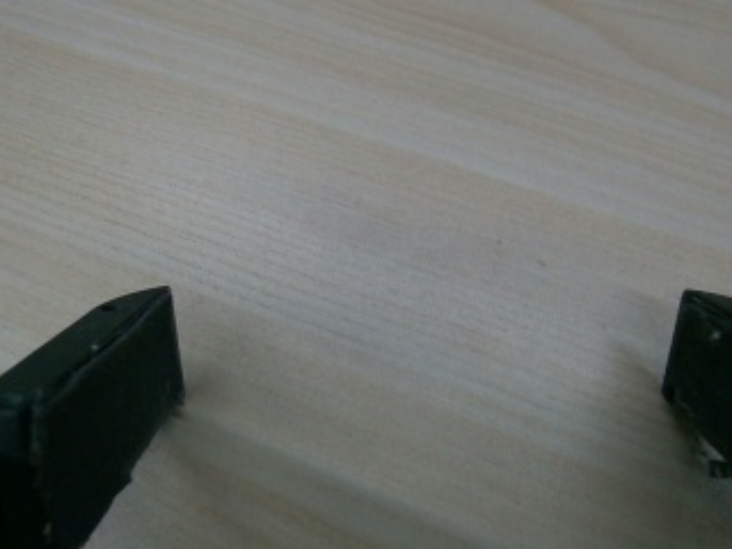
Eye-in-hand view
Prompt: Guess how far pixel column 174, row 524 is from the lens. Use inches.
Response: I'd estimate 3 in.

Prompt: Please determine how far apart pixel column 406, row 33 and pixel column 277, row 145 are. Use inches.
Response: The distance is about 2 in.

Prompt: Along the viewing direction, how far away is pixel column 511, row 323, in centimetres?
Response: I'd say 10 cm.

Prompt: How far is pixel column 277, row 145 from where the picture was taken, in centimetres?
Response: Around 13 cm.

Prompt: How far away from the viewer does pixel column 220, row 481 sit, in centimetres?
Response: That's 9 cm.

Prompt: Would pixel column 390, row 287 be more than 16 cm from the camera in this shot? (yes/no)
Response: no

